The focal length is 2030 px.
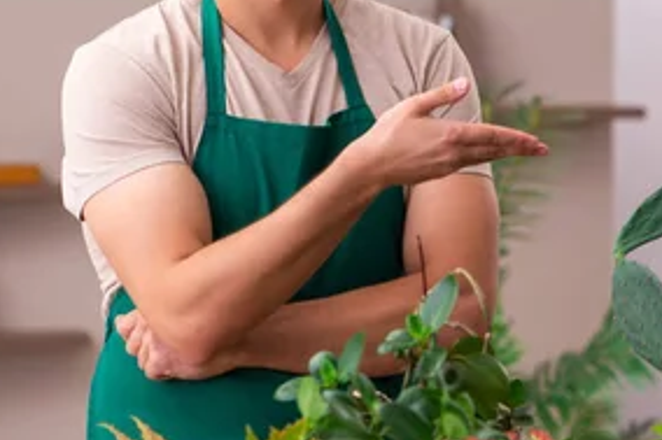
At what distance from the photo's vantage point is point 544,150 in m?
1.58

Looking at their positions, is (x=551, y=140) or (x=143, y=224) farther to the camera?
(x=551, y=140)

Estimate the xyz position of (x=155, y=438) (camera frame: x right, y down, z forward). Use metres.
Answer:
(-0.10, 0.12, 1.16)

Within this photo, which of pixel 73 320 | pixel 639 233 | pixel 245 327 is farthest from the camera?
pixel 73 320

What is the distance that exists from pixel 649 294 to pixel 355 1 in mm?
848

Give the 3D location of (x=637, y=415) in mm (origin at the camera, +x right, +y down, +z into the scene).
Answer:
(921, 589, 6089)

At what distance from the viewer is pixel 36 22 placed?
5289mm

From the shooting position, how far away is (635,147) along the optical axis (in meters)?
6.03

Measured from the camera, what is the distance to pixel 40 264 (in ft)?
17.6

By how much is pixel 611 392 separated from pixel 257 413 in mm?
4007

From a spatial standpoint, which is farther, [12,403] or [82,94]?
[12,403]

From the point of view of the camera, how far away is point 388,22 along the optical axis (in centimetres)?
199

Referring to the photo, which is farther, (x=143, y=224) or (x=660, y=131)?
(x=660, y=131)

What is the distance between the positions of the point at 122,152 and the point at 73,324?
11.7 ft

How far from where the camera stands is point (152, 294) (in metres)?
1.82

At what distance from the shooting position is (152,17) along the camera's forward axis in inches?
76.5

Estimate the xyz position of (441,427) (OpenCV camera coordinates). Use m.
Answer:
(0.05, 0.10, 0.96)

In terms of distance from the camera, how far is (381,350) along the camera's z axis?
103cm

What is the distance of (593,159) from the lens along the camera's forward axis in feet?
18.5

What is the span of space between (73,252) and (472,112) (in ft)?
11.5

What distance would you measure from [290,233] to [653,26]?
4.51 m

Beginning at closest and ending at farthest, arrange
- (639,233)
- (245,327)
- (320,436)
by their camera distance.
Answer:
(320,436)
(639,233)
(245,327)

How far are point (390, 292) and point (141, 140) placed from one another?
0.27m
